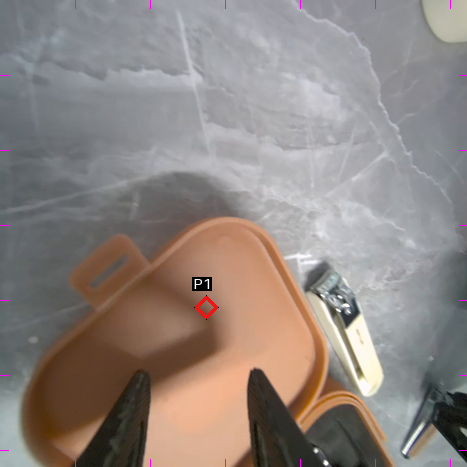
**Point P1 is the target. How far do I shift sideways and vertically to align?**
right 0.1 centimeters, up 0.9 centimeters

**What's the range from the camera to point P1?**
11.5 centimeters

